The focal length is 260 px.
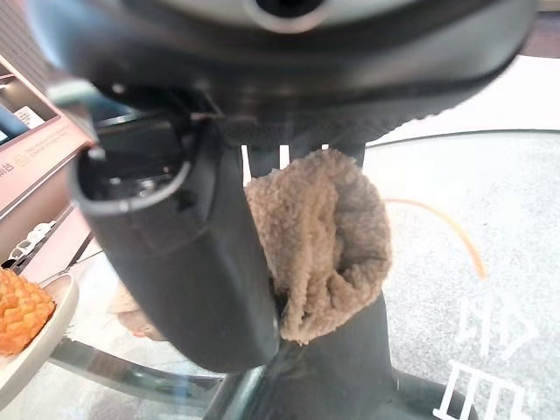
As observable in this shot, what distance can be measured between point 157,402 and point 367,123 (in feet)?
0.837

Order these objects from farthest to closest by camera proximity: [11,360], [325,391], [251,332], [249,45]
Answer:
1. [11,360]
2. [325,391]
3. [251,332]
4. [249,45]

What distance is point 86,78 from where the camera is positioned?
0.049 meters

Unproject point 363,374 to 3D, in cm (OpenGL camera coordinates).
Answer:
(4.7, -8.9, -15.0)

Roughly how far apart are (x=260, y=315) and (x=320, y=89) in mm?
62

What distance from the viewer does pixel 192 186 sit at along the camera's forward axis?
56 millimetres

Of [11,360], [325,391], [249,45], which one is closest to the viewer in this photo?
[249,45]

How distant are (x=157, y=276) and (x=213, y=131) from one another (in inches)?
1.43

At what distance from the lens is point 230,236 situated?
6.5 cm

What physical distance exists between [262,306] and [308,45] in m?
0.065

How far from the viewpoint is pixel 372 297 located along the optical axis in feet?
0.289

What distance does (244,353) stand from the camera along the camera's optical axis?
0.267 ft

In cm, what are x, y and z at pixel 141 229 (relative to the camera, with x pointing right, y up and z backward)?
(-2.9, -0.3, -5.6)

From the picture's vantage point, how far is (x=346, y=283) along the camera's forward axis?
8.7 cm

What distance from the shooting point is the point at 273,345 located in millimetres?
84

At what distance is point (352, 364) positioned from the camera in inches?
5.64

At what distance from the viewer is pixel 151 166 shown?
6.0cm

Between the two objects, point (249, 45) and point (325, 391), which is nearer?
point (249, 45)

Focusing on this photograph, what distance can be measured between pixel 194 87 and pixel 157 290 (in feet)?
0.153

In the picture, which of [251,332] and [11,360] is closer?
[251,332]

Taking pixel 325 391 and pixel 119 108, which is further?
pixel 325 391

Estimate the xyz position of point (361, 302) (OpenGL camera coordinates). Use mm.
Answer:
(27, -28, -87)
